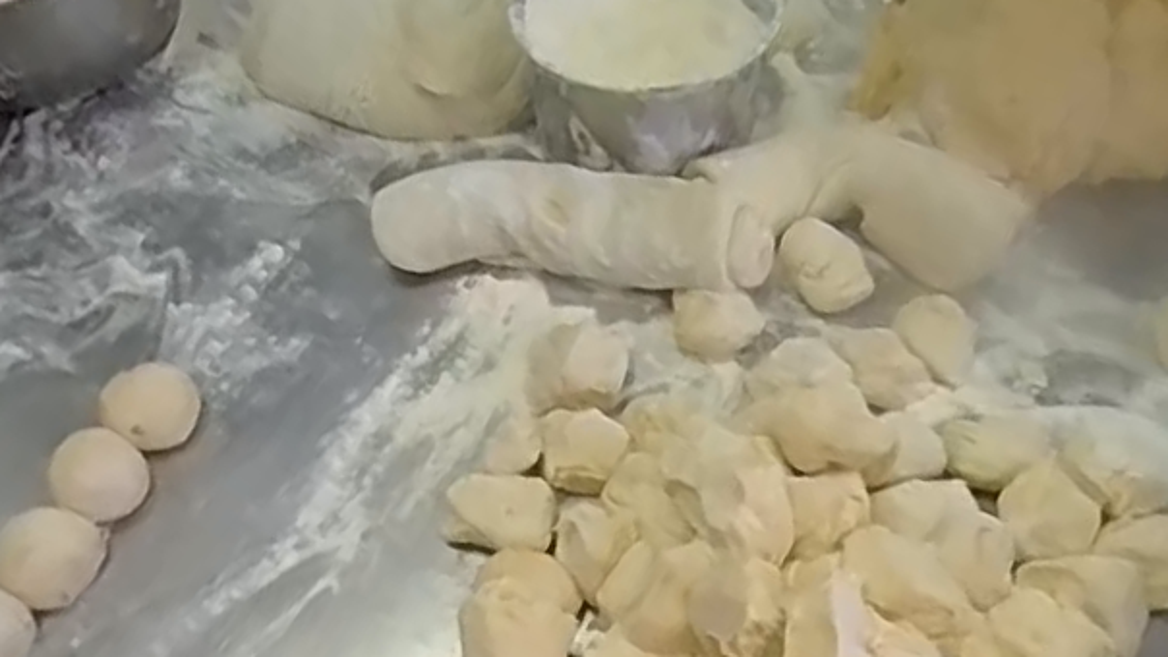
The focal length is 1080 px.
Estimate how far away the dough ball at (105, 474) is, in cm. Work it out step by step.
Opposite edges: (46, 473), (150, 473)
True size ~ 5.0 cm
Size in the image = 150 - 46 = 104 px
Depth = focal length * true size / size in the image = 1080 * 5.0 / 104 = 51.9 cm
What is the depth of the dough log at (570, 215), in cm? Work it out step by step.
Opposite edges: (370, 208), (773, 238)
True size ~ 22.4 cm
Size in the image = sqrt((773 - 370)**2 + (238 - 208)**2) = 404 px
Depth = focal length * true size / size in the image = 1080 * 22.4 / 404 = 59.9 cm
